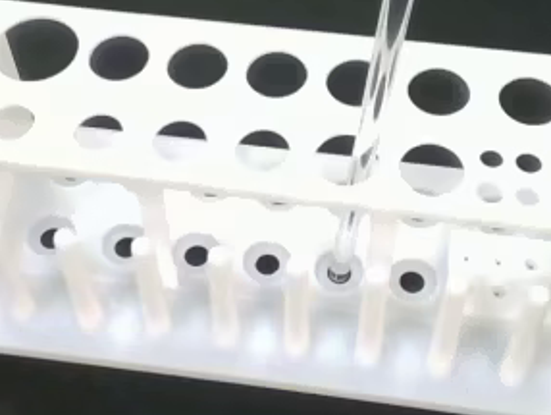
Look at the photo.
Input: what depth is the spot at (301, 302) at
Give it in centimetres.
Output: 41.3 cm
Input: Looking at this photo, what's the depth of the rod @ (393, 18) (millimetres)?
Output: 307 mm
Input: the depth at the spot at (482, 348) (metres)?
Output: 0.445 m
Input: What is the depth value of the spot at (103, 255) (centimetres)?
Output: 47.0 cm
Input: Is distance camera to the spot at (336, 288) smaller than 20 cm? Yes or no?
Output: No
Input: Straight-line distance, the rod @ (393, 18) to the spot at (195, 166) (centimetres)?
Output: 11.0 cm
